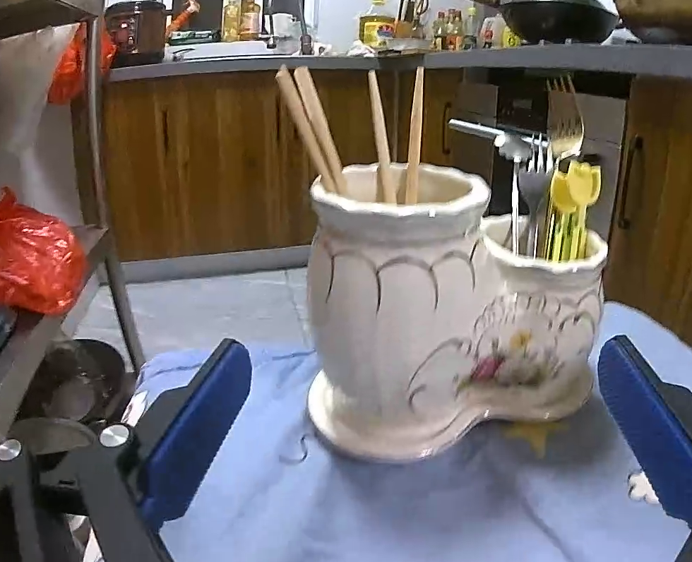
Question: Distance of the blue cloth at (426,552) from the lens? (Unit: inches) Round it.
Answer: Close to 7 in.

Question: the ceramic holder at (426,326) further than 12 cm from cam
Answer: Yes

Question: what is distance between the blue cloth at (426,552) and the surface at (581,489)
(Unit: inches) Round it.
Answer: ~4 in

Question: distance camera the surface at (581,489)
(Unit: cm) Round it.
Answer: That's 20 cm.

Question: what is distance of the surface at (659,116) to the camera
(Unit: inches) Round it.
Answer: I'd estimate 18 in.

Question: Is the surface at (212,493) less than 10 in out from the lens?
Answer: Yes

